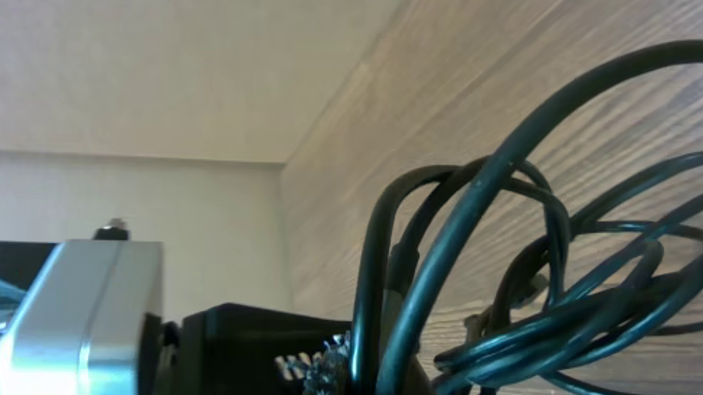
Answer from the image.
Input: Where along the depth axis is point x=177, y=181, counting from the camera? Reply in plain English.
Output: Roughly 102.3 cm from the viewpoint.
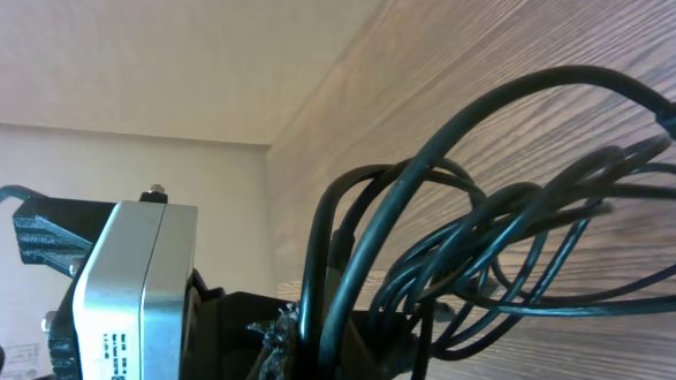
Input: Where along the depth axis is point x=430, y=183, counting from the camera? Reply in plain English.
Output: Roughly 46.0 cm from the viewpoint.
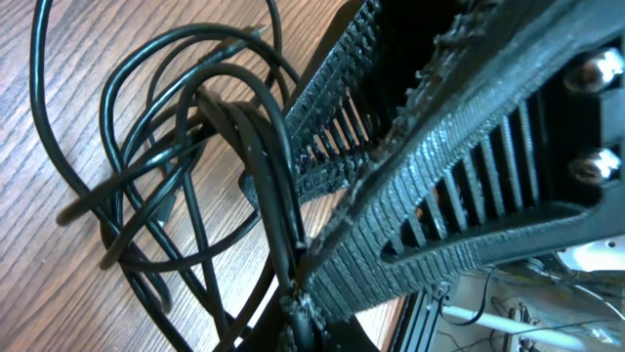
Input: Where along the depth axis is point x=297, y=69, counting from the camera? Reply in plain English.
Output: Roughly 37.1 cm from the viewpoint.
